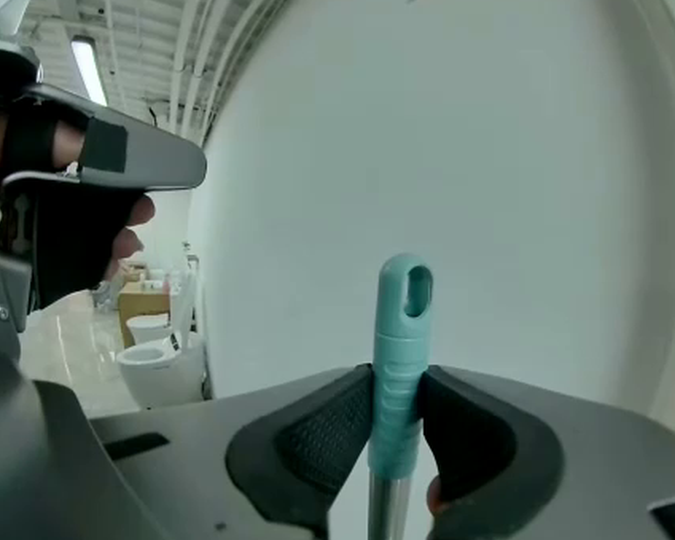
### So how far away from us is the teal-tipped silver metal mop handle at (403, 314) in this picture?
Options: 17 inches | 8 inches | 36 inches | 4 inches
4 inches

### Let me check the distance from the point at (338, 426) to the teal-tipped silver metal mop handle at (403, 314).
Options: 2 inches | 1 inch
2 inches

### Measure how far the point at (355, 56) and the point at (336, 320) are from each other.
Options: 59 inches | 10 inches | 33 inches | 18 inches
18 inches

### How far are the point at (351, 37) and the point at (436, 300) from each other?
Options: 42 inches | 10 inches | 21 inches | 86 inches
21 inches

